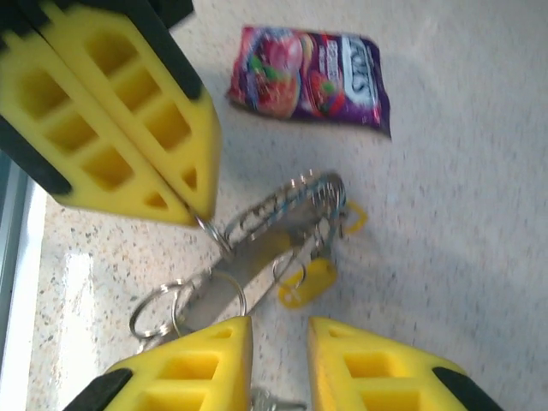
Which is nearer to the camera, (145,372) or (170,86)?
(145,372)

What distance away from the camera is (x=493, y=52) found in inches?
16.65

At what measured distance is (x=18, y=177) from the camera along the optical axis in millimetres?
275

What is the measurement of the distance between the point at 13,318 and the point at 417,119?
1.258ft

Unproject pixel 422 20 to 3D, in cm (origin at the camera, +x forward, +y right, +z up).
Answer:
(44.3, 19.7, 25.3)

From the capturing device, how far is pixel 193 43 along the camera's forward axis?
1.222ft

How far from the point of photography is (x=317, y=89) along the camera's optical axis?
31.4 centimetres

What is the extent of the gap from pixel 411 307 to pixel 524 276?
0.106m

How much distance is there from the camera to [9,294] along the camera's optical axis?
8.91 inches

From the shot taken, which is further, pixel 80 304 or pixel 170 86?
pixel 80 304

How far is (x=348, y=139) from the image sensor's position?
0.324 metres

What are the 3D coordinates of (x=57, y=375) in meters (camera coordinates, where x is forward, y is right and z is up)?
(0.204, -0.134, -0.102)

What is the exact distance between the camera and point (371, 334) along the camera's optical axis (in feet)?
0.260

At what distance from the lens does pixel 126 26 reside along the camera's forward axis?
0.281 ft

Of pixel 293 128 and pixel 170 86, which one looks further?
pixel 293 128

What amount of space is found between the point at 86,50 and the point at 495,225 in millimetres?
323

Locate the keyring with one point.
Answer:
[282,204]

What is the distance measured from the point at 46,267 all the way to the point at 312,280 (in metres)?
0.191

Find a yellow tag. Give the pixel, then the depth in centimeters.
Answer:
(308, 282), 24.9 centimeters
